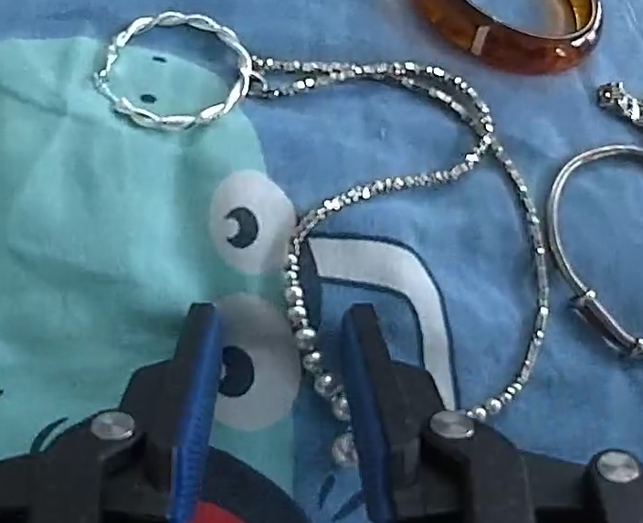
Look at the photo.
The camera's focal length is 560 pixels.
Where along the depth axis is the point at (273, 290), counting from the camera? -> Around 128mm.
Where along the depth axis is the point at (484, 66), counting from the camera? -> Around 163mm.
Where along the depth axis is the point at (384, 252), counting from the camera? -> Around 137mm.
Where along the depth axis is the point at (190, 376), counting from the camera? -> Around 96mm.
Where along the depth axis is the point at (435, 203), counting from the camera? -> Around 144mm.
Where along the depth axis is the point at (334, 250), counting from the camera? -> Around 134mm.
